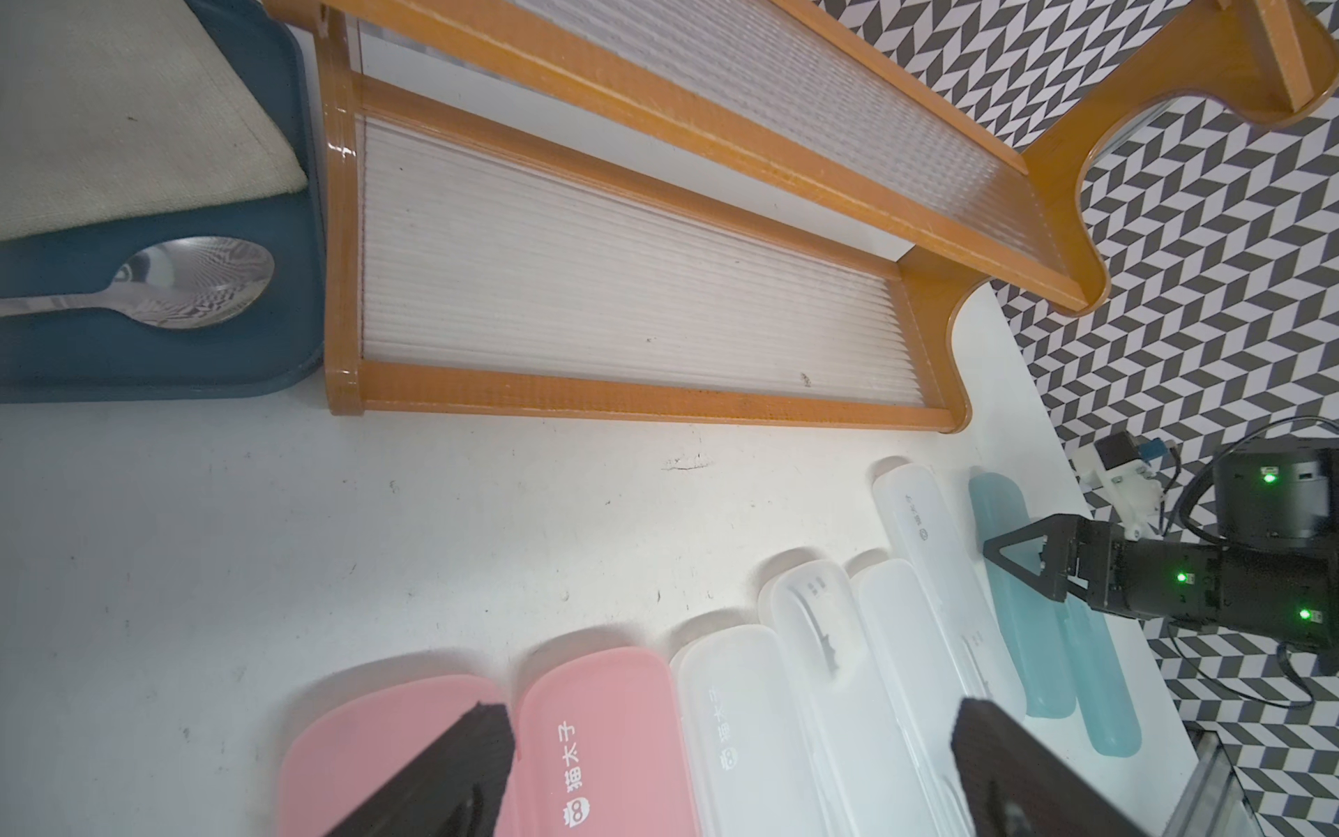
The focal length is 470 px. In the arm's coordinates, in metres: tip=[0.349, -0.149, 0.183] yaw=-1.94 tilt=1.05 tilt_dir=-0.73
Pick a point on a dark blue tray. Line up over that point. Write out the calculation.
Dark blue tray: at (160, 363)
Spot straight below the gripper: (536, 708)
Offset right in the image ~ -0.166 m
Offset up in the image ~ 0.118 m
Image right, in the arm's axes = (cos(yaw), sin(yaw)) = (cos(-1.94), sin(-1.94)) = (-0.361, -0.933)
Image up, in the arm's axes = (-sin(yaw), cos(yaw)) = (0.933, -0.361)
Move = offset right * image right + offset up * image up = -0.166 * (-0.361, -0.933) + 0.118 * (0.933, -0.361) = (0.170, 0.112) m
New position = tip + move = (0.349, -0.149) + (0.170, 0.112) = (0.519, -0.037) m
Length of the move = sqrt(0.170**2 + 0.112**2) = 0.204 m
Lined up before moving (within 0.02 m)? 0.204 >= 0.02, so no
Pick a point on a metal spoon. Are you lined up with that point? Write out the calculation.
Metal spoon: at (204, 280)
Spot straight below the gripper: (536, 708)
Offset right in the image ~ -0.160 m
Offset up in the image ~ 0.149 m
Image right, in the arm's axes = (cos(yaw), sin(yaw)) = (cos(-1.94), sin(-1.94)) = (-0.361, -0.933)
Image up, in the arm's axes = (-sin(yaw), cos(yaw)) = (0.933, -0.361)
Move = offset right * image right + offset up * image up = -0.160 * (-0.361, -0.933) + 0.149 * (0.933, -0.361) = (0.197, 0.095) m
New position = tip + move = (0.349, -0.149) + (0.197, 0.095) = (0.546, -0.054) m
Length of the move = sqrt(0.197**2 + 0.095**2) = 0.219 m
Lined up (within 0.02 m)? 0.219 >= 0.02, so no
